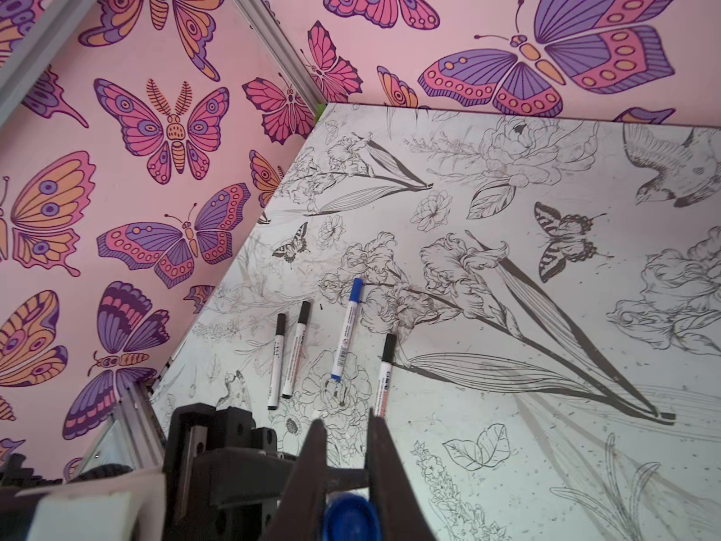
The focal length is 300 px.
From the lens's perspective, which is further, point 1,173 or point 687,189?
point 1,173

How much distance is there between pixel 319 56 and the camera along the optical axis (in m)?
0.594

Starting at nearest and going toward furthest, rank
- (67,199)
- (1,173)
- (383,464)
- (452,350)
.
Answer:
(383,464) < (452,350) < (1,173) < (67,199)

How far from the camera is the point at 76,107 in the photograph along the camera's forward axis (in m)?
0.436

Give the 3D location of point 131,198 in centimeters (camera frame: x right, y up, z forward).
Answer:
(-41.3, 12.2, 52.6)

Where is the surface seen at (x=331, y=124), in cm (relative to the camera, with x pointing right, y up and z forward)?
(-6.3, 29.2, 64.1)

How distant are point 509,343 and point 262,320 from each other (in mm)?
385

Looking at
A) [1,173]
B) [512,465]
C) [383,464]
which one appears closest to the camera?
[383,464]

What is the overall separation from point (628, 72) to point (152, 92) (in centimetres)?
67.0

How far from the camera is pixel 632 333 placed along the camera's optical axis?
0.301m

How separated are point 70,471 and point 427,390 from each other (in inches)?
30.42

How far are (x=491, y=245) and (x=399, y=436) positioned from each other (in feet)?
0.799

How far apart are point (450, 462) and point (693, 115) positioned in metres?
0.436

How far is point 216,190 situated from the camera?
0.632 meters

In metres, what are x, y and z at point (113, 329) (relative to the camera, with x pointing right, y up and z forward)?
(-0.488, -0.108, 0.578)

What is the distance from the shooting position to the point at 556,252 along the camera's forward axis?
356mm

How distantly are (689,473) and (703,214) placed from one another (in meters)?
0.219

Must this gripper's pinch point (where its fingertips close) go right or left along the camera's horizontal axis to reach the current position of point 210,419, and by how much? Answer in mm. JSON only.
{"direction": "left", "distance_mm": 75}

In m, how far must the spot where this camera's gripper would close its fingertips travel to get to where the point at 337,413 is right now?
0.337

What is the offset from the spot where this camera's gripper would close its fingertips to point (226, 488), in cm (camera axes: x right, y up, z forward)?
(-5.2, -4.0, 3.5)

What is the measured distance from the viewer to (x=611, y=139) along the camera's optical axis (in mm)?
371

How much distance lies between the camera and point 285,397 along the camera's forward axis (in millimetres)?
445

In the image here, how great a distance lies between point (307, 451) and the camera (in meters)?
0.079

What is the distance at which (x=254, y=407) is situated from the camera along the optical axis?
47.2 cm

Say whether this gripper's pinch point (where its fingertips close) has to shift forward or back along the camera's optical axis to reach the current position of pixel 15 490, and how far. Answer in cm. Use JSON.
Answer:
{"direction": "back", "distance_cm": 2.4}

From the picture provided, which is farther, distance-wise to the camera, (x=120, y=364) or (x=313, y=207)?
(x=120, y=364)

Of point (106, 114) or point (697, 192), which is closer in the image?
point (697, 192)
